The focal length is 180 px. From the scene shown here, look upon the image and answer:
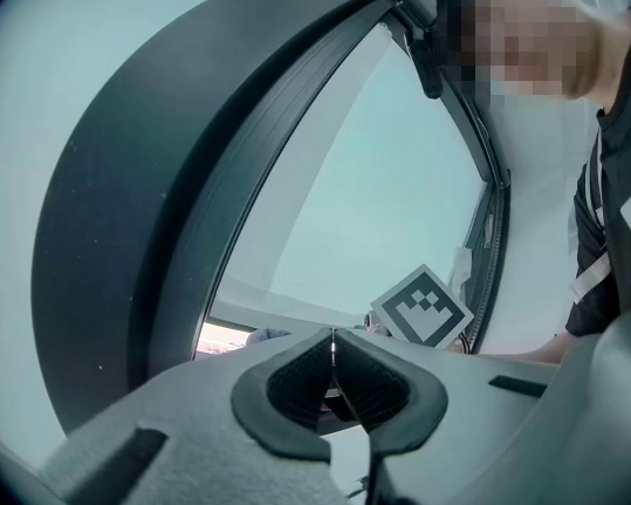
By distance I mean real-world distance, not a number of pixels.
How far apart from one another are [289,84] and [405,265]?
0.483 meters

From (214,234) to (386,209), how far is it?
1.238ft

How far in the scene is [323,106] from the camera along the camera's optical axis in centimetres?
27.1

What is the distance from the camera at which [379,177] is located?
1.178 feet

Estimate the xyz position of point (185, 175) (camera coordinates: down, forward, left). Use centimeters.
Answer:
(-3.9, 7.7, 6.9)

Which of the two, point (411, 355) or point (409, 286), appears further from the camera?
point (409, 286)

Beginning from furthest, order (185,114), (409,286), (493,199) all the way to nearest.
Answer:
1. (493,199)
2. (409,286)
3. (185,114)

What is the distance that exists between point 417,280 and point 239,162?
167 millimetres

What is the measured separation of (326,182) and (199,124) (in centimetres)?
27.0

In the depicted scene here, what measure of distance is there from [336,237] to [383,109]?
31.7 cm

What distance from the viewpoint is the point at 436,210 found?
1.520ft

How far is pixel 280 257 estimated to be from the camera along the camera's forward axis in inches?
12.72

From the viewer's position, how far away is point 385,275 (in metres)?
0.441

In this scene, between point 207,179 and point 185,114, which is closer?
point 185,114

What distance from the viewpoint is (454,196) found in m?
0.490

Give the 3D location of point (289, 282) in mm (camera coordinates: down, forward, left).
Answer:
(60, 343, 50)

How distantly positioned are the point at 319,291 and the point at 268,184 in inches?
9.18

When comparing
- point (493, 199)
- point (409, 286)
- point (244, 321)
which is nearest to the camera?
point (409, 286)

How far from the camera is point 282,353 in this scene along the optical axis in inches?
3.11

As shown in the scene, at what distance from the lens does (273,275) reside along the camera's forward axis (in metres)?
0.326

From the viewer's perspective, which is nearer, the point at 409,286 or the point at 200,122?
the point at 200,122

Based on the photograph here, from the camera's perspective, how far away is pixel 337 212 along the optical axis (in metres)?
0.344

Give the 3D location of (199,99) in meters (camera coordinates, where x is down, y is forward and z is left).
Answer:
(-0.079, 0.066, 0.063)
